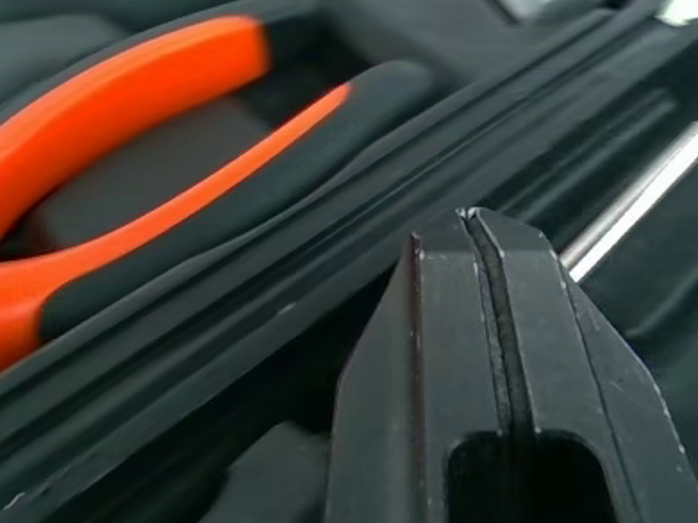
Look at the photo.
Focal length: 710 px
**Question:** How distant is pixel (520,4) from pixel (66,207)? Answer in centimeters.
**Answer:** 9.8 cm

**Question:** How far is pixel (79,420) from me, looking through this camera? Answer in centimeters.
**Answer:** 9.1 cm

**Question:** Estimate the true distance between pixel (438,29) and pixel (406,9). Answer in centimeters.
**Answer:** 0.9 cm

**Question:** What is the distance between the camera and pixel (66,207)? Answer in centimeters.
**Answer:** 12.2 cm

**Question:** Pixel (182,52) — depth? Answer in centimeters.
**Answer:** 13.2 cm

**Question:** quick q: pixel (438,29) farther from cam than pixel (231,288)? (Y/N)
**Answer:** Y

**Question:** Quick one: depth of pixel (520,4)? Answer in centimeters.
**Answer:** 14.4 cm

